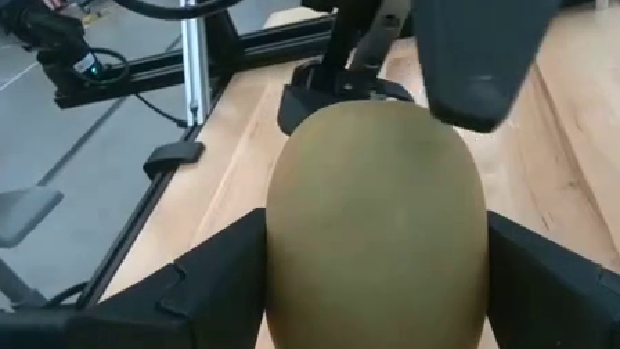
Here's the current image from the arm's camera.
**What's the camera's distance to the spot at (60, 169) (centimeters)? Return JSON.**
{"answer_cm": 210.8}

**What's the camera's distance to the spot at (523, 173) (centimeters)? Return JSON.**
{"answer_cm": 29.0}

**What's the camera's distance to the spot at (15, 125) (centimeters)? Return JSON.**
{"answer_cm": 269.3}

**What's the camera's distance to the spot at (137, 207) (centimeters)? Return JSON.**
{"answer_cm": 40.8}

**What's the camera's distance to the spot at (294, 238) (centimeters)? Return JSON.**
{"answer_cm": 8.4}

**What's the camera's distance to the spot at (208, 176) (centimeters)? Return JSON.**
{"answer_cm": 41.1}

